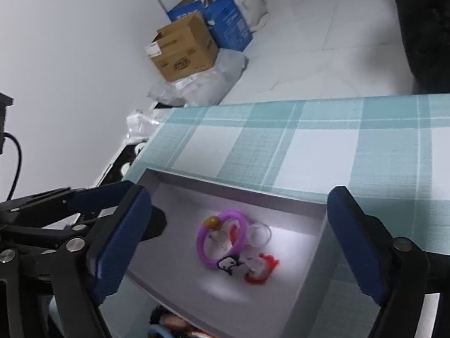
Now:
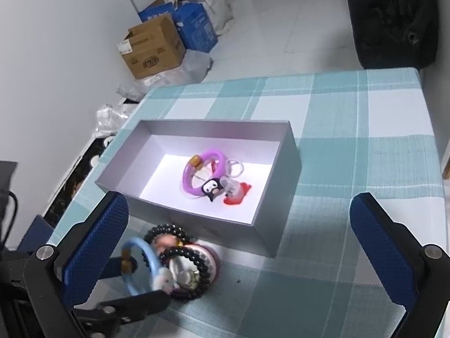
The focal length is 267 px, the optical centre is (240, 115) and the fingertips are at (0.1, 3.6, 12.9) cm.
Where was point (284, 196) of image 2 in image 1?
[317, 293]
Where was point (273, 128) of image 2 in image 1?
[307, 206]
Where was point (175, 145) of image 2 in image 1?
[189, 197]
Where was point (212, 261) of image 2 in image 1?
out of view
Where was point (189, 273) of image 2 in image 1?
out of view
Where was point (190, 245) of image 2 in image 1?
[198, 334]
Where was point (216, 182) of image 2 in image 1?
[234, 259]
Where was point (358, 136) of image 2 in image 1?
[418, 197]
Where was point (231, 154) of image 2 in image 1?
[256, 217]
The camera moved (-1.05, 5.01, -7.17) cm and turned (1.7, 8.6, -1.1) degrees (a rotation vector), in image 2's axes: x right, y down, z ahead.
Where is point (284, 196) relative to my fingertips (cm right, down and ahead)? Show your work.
In image 1: (317, 293)
Lens distortion: too large to triangulate
Estimated depth ≈ 20.4 cm
Right of the camera ≈ 3.5 cm
Down from the camera ≈ 6.4 cm
From the fingertips = (right, down, depth) - fingertips = (3.5, 6.4, 20.4) - (0.1, 3.6, 12.9) = (3.4, 2.8, 7.5) cm
If I closed now, would that point be between the fingertips? no
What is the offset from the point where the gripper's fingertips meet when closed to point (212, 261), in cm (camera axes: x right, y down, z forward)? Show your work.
In image 1: out of view, so can't triangulate
Estimated depth ≈ 19.7 cm
Right of the camera ≈ -2.3 cm
Down from the camera ≈ 12.0 cm
From the fingertips = (right, down, depth) - fingertips = (-2.3, 12.0, 19.7) - (0.1, 3.6, 12.9) = (-2.4, 8.4, 6.8) cm
If I closed now, would that point be between the fingertips? no
